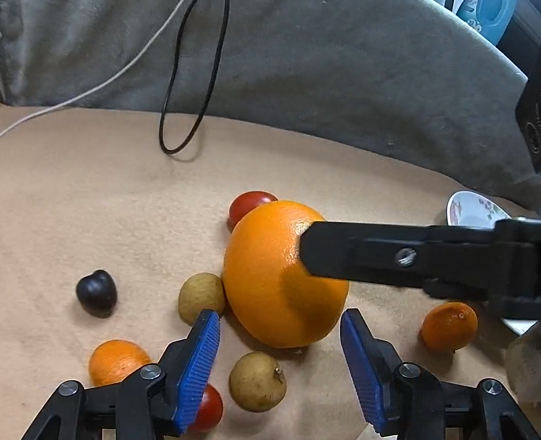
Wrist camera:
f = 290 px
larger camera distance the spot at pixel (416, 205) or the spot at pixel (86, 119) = the spot at pixel (416, 205)
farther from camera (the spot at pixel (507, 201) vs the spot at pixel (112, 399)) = the spot at pixel (507, 201)
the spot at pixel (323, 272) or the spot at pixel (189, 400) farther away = the spot at pixel (323, 272)
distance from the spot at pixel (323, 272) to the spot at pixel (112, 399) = 8.1 cm
